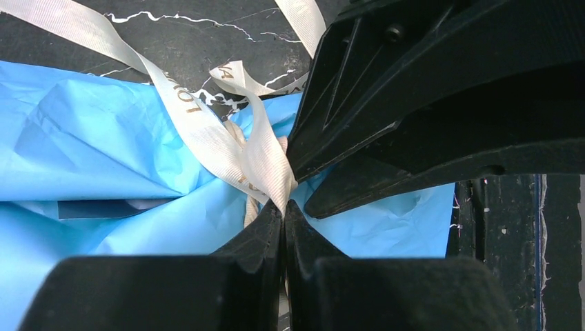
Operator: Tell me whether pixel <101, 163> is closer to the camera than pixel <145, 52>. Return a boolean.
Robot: True
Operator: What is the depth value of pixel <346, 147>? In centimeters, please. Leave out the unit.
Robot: 11.1
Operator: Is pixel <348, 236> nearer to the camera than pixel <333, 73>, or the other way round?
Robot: pixel <333, 73>
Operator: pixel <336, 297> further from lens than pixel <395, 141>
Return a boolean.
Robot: False
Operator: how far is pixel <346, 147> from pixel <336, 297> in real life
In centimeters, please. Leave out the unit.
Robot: 8.5
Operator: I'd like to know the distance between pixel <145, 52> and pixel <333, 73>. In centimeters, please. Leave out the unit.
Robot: 14.6
